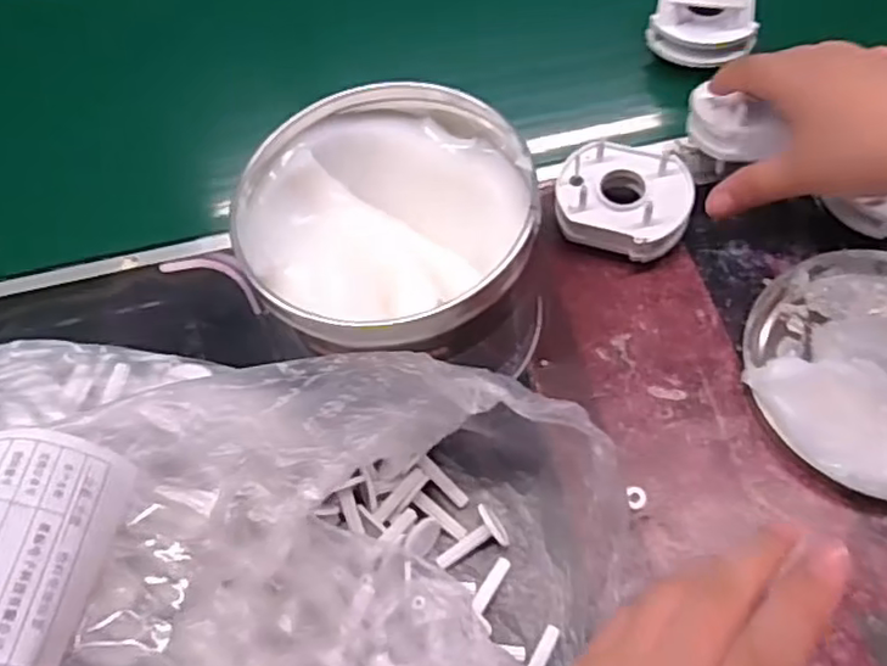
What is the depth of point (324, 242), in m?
0.306
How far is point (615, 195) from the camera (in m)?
0.386
